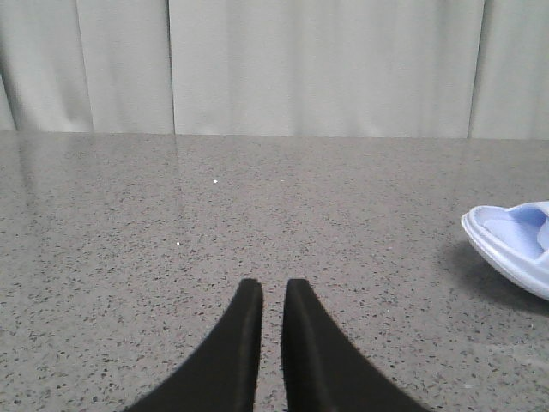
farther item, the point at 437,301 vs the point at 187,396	the point at 437,301
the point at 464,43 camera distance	592 millimetres
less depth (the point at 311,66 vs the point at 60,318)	the point at 60,318
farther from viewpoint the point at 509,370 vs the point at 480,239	the point at 480,239
